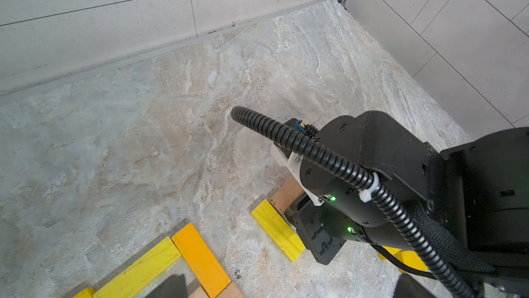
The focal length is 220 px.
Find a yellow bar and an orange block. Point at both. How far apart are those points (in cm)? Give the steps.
Yellow bar: at (284, 237), depth: about 31.6 cm
Orange block: at (212, 277), depth: about 27.1 cm
Gap in the image plane: about 9.2 cm
Depth gap = 31.6 - 27.1 = 4.5 cm
Distance = sqrt(gap in the image plane^2 + depth gap^2) = sqrt(9.2^2 + 4.5^2) = 10.2 cm
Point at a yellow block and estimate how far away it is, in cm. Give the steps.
Location: (114, 295)
Opposite edges: (128, 266), (144, 286)
Span in pixels = sqrt((144 - 128)^2 + (286 - 266)^2) = 26 px
Actual span: about 2.9 cm
Depth = focal length * actual span / span in pixels = 220 * 2.9 / 26 = 24.5 cm
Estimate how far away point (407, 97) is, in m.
0.529
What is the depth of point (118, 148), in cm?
31.6
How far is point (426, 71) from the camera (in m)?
0.600
